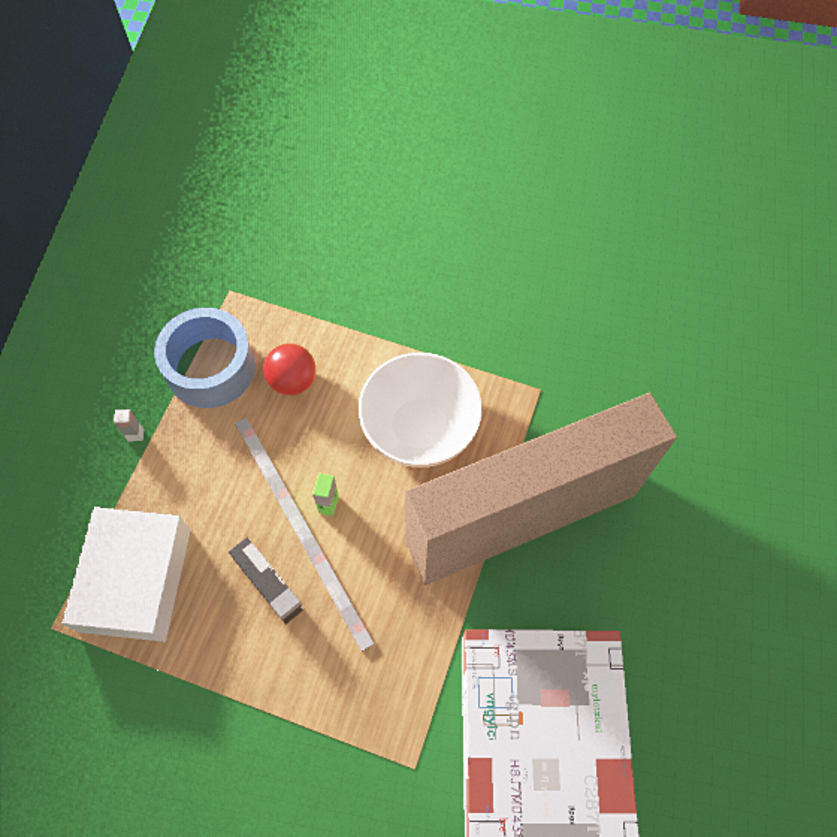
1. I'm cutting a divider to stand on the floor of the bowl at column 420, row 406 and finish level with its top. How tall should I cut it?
4.3 centimeters
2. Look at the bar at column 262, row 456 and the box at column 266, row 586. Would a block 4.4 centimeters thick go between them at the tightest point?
No
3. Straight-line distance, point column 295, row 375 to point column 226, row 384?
7.4 centimeters
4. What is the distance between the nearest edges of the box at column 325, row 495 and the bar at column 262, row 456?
1.6 centimeters
